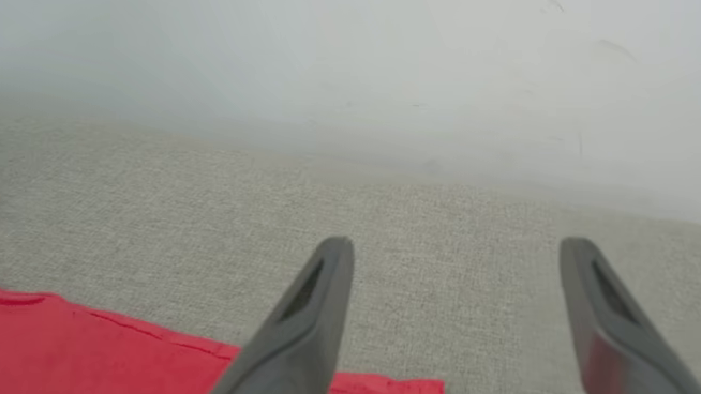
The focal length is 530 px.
So how much further back is the spot at (489, 16) than the spot at (213, 201), then? Reply in plain English.
Around 8.2 centimeters deeper.
Nearer to camera: the spot at (700, 210), or the spot at (461, 330)? Reply in plain English.
The spot at (461, 330) is closer.
Depth-wise, the spot at (192, 91) or the spot at (423, 30): which comes first? Reply in plain English.
It's the spot at (423, 30).
